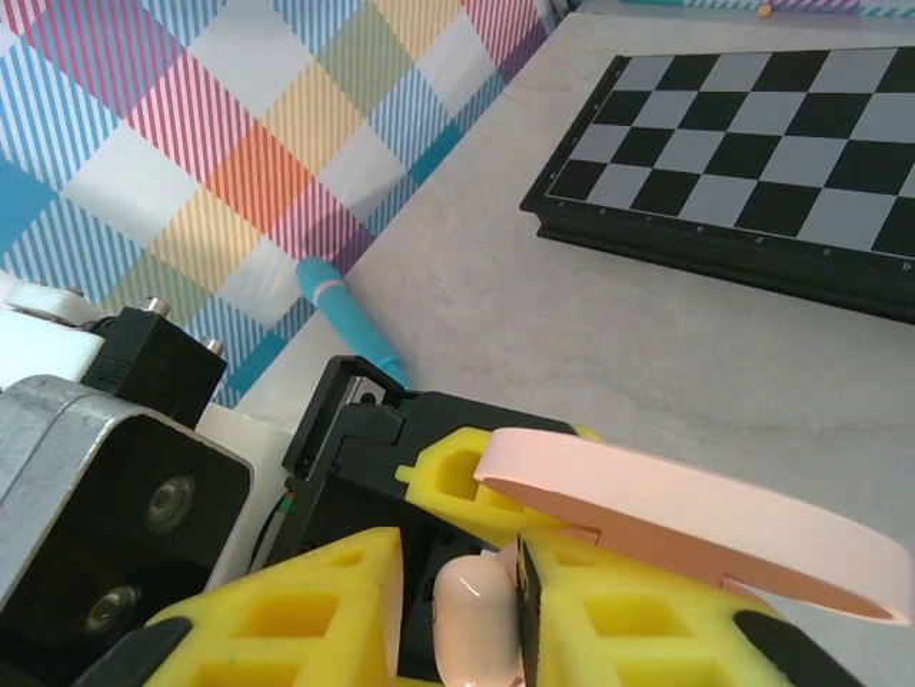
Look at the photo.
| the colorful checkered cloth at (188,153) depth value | 55.0 centimeters |
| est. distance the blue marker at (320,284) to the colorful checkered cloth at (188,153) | 17.9 centimeters |
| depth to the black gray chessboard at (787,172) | 37.6 centimeters |
